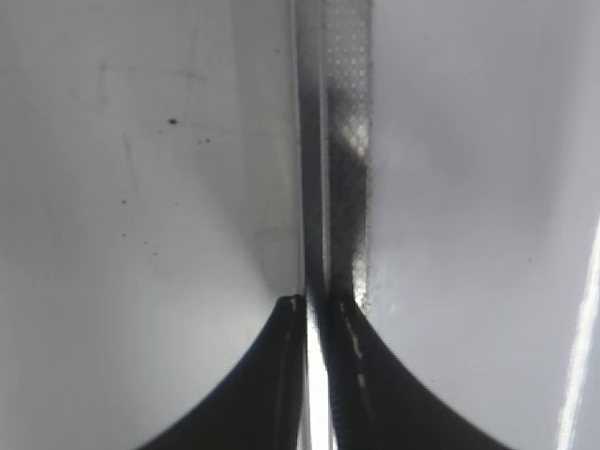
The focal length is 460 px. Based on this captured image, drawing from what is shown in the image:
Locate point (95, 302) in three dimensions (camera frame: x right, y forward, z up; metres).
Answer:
(-0.054, 0.124, -0.025)

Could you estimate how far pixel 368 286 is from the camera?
0.408 feet

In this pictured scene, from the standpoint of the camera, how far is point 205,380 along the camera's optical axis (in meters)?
0.13

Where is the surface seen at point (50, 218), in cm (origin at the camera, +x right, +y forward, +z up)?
(-6.2, 11.5, -0.2)

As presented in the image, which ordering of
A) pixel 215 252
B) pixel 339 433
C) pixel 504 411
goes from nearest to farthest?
pixel 339 433, pixel 215 252, pixel 504 411

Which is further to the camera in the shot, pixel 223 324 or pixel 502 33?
pixel 223 324

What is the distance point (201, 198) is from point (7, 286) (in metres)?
0.06

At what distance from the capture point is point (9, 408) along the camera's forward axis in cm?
13.4

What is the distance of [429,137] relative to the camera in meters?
0.11

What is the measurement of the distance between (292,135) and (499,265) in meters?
0.07

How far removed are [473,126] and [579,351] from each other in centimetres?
7.7

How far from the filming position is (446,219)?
0.389 ft

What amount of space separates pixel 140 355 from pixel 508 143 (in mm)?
112

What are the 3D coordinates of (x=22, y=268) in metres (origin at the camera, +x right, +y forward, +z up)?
(-0.071, 0.120, -0.015)

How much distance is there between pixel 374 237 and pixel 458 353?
4.5cm

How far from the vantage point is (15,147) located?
10.9 centimetres

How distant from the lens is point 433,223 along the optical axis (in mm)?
119

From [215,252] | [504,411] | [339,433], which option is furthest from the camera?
[504,411]

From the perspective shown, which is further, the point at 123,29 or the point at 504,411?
the point at 504,411

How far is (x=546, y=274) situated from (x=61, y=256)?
12.7 centimetres

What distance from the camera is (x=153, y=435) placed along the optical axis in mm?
140

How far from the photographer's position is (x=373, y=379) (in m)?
0.08

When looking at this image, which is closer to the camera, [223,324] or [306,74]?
[306,74]
